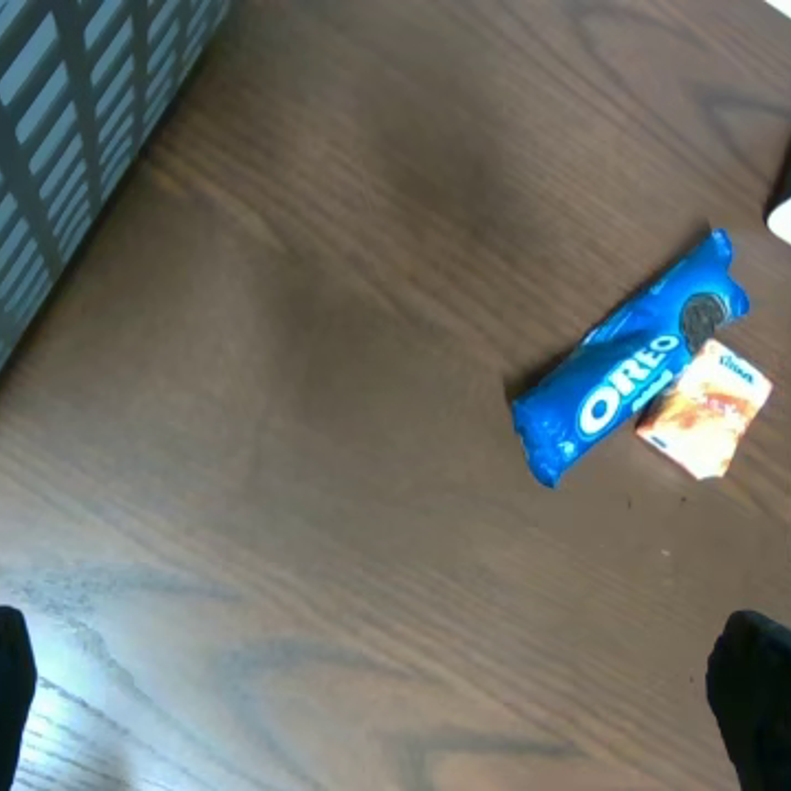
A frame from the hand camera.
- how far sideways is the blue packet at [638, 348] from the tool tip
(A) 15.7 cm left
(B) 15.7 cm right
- (B) 15.7 cm right
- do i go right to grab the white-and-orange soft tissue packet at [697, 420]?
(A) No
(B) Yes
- (B) Yes
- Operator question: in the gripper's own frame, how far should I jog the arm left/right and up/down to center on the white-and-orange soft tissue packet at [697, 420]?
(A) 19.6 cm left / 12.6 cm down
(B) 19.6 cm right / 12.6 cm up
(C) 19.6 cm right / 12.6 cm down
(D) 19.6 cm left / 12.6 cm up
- (C) 19.6 cm right / 12.6 cm down
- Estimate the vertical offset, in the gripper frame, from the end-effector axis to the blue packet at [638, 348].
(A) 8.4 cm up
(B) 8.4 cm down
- (B) 8.4 cm down
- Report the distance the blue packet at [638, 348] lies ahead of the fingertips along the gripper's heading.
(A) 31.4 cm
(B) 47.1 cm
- (A) 31.4 cm
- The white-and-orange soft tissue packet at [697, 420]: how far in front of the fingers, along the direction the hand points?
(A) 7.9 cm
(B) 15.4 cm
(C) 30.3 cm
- (C) 30.3 cm
